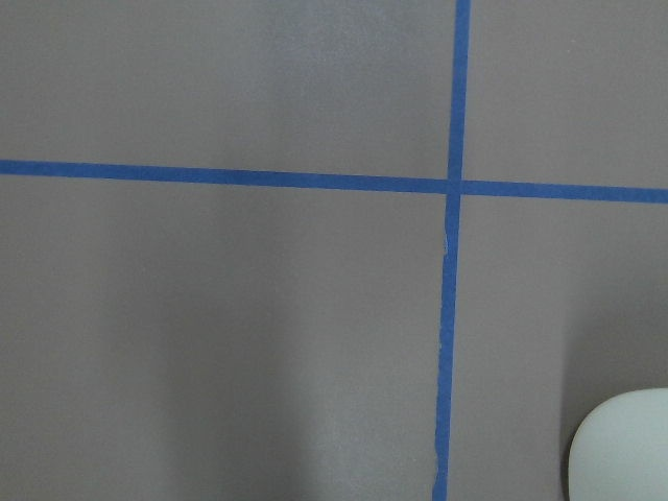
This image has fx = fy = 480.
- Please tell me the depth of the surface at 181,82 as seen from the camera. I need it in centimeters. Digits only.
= 32.8
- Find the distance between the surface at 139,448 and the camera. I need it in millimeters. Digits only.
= 329
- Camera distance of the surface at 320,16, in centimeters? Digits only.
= 32.9
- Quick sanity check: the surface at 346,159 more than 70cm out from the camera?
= no
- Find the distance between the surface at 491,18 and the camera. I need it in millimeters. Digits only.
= 331
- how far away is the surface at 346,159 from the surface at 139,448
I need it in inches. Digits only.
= 9.6
